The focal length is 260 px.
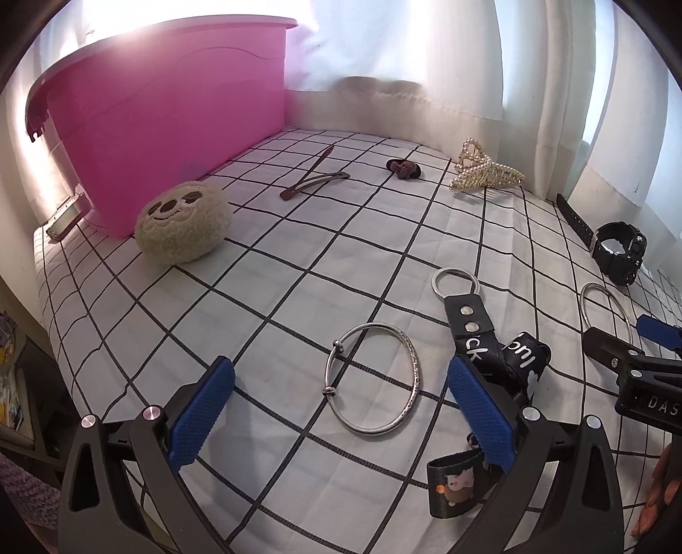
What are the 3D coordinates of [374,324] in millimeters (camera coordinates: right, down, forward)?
(17, 20, 128)

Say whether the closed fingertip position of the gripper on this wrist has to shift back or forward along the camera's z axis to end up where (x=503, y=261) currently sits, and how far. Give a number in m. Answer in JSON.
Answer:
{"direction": "forward", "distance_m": 0.028}

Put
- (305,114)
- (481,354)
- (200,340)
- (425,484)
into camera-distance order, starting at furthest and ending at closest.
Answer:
1. (305,114)
2. (200,340)
3. (481,354)
4. (425,484)

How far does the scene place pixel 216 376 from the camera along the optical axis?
9.2 cm

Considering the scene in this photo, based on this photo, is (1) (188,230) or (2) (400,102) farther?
(2) (400,102)

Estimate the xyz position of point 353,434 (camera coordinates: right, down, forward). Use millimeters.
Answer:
(5, 62, 95)

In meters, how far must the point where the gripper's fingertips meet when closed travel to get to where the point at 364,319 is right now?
0.021

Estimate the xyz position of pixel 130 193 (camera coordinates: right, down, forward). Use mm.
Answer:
(-192, -83, 170)

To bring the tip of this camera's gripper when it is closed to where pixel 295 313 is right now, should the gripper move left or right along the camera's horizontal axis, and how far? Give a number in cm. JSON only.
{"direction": "left", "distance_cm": 2.4}

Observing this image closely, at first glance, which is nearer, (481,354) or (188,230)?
(481,354)

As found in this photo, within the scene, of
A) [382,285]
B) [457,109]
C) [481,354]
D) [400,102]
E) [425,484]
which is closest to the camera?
[425,484]

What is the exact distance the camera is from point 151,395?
0.099m

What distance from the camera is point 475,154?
0.229 m

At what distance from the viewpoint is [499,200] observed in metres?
0.217

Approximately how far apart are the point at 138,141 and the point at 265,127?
200mm

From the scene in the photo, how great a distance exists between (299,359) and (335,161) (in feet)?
0.723

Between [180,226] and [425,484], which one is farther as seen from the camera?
[180,226]

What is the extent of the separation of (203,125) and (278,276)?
0.206m

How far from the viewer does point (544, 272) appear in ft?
0.505

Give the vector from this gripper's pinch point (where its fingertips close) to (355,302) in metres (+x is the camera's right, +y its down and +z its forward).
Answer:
(0.008, -0.025, 0.009)

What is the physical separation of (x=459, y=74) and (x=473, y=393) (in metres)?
0.288

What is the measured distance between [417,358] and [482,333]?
0.034m

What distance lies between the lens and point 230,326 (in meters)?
0.130

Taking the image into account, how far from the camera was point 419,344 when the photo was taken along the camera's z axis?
4.81 inches

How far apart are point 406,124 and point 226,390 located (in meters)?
0.368

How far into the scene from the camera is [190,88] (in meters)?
0.168

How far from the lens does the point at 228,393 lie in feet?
0.326
